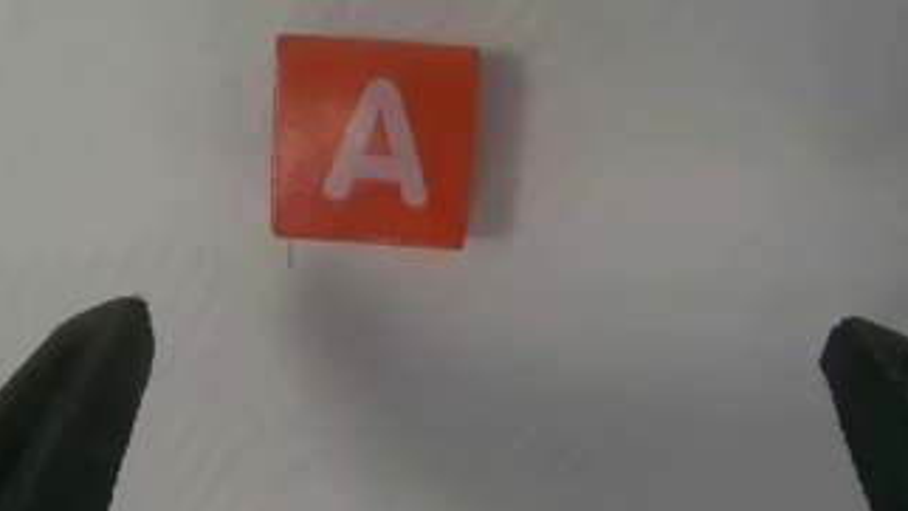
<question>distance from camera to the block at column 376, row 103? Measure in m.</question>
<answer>0.134</answer>
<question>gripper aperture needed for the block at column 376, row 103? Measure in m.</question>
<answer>0.029</answer>
